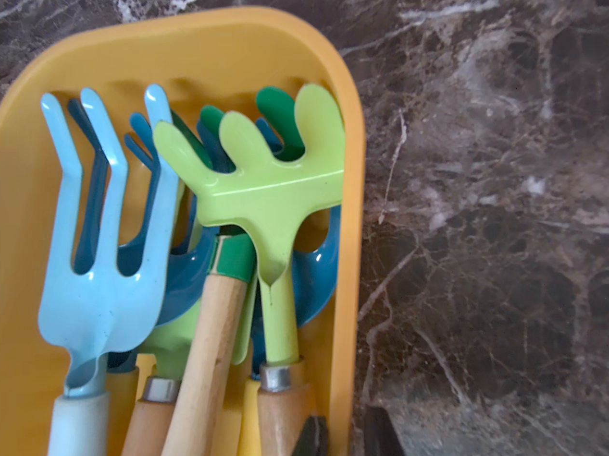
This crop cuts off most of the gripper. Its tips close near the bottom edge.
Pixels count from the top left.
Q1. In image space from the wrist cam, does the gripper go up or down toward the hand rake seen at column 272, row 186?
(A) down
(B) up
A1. B

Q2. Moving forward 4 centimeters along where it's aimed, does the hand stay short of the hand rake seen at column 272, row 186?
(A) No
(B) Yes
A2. B

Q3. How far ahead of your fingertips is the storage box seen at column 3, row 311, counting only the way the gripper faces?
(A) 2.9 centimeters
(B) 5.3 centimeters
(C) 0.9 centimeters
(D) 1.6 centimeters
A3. B

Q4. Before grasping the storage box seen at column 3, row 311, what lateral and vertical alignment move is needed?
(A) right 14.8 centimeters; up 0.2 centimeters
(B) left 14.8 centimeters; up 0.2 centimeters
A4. B

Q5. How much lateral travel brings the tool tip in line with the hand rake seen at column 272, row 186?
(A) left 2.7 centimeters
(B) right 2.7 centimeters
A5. A

